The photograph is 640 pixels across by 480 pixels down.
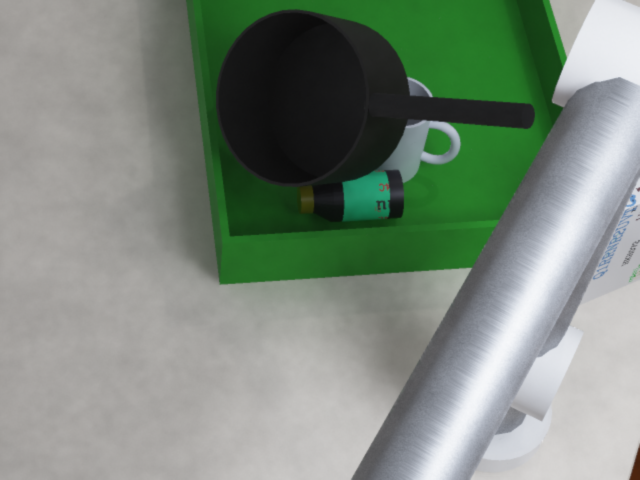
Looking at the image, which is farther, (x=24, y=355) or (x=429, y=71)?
(x=429, y=71)

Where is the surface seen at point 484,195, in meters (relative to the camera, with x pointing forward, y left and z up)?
(1.526, -0.177, 0.048)

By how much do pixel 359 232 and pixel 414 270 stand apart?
9.8 cm

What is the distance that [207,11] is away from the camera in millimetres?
1635

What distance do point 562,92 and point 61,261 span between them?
60.6 cm

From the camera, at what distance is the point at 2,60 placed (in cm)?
156.9

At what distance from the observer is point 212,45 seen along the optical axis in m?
1.61

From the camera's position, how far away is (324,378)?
1386 millimetres

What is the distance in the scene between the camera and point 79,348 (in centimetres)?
137.8

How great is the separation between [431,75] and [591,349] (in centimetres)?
37.8

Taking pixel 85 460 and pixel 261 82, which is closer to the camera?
pixel 85 460

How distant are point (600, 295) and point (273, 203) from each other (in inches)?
13.92

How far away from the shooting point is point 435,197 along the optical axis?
4.980 feet

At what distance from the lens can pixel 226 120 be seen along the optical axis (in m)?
1.41

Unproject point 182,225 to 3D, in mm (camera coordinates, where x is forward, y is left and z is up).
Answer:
(1470, 143, 15)

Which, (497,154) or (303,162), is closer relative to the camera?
(303,162)

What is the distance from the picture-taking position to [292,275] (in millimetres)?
1439

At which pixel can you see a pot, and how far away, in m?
(319,98), 1.450 m
